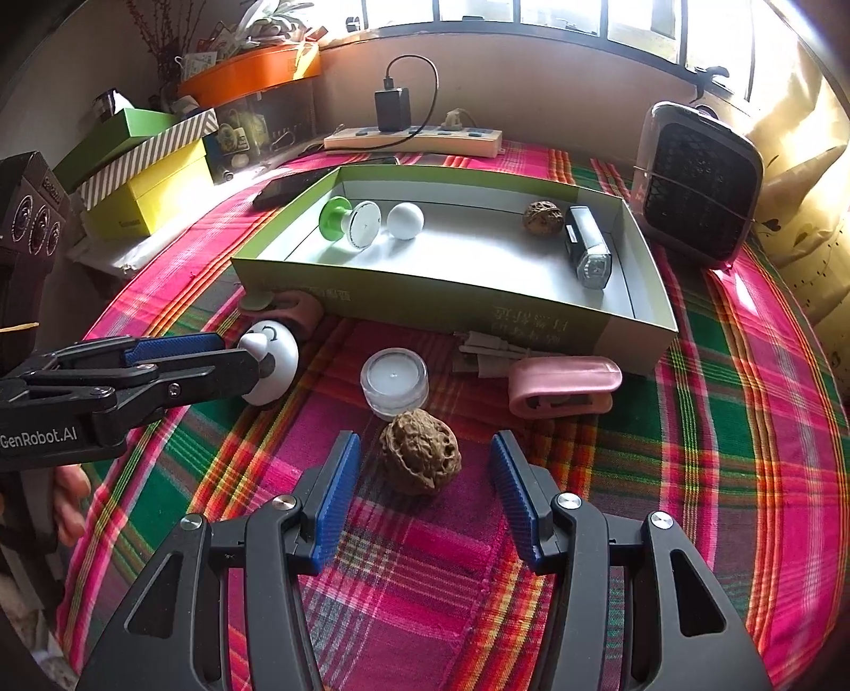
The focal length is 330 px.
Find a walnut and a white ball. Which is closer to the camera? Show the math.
Walnut: at (420, 449), depth ≈ 10.0 cm
White ball: at (405, 221), depth ≈ 20.5 cm
Compare the depths: 10.0 < 20.5
Closer to the camera: walnut
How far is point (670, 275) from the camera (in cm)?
19.5
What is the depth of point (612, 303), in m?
0.172
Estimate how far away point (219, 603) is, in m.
0.048
